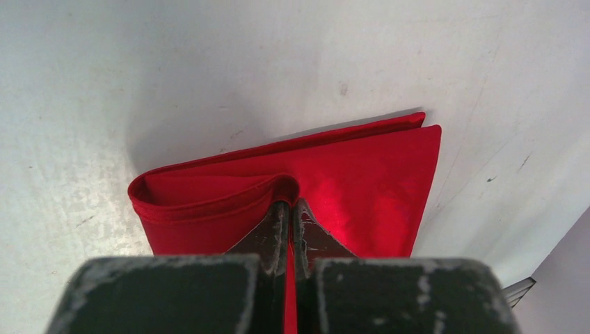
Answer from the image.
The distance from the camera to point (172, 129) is 0.117 m.
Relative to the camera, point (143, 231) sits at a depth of 0.135 m.
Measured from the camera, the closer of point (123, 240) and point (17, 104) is point (17, 104).
